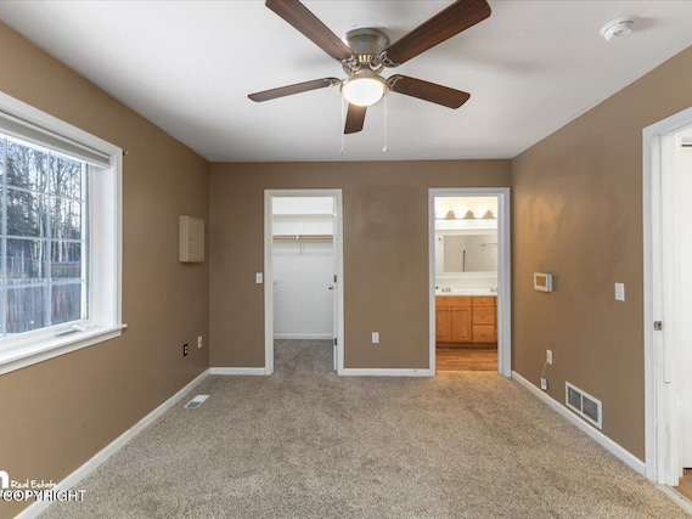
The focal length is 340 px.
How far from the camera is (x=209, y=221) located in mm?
3788

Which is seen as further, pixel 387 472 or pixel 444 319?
pixel 444 319

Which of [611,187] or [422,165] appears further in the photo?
[422,165]

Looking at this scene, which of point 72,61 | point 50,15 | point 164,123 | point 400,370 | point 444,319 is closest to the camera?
point 50,15

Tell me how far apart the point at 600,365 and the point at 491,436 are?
899mm

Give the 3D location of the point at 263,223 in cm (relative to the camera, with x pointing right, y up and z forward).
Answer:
(-93, 41, 380)

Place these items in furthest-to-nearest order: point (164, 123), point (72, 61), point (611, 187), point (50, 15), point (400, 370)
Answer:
point (400, 370)
point (164, 123)
point (611, 187)
point (72, 61)
point (50, 15)

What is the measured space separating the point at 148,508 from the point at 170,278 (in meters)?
1.74

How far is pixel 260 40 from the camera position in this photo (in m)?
1.68

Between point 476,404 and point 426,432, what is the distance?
29.1 inches

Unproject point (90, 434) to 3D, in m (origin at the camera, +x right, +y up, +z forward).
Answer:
(-1.55, -1.06, 2.04)

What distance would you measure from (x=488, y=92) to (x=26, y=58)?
2.57 metres

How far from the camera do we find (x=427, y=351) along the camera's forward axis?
12.3 feet

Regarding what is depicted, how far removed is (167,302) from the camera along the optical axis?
2.92m

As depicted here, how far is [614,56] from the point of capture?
6.01 feet

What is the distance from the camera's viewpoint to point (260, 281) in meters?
3.81

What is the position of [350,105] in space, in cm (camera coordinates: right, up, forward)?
(3, 84, 186)

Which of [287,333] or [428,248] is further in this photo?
[287,333]

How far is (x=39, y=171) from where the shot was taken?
1842mm

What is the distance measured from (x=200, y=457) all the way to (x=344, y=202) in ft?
8.78

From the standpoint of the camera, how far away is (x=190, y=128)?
2806 millimetres

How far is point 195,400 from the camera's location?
3.07 metres

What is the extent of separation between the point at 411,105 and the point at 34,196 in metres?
2.34
